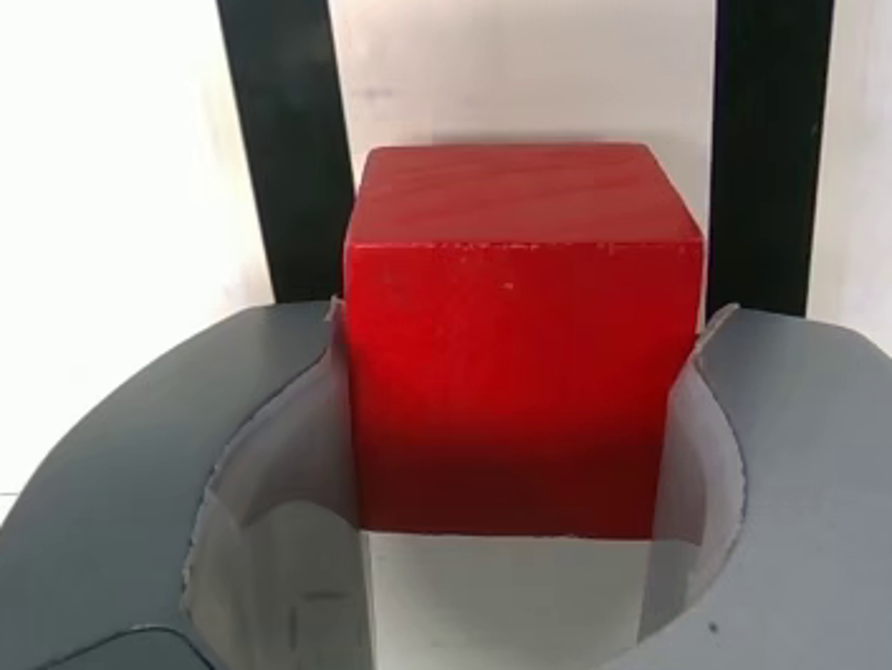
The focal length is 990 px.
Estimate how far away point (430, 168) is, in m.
0.14
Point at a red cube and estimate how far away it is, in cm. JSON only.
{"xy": [521, 276], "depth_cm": 10.6}
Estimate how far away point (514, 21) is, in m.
0.16
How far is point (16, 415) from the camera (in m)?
0.20
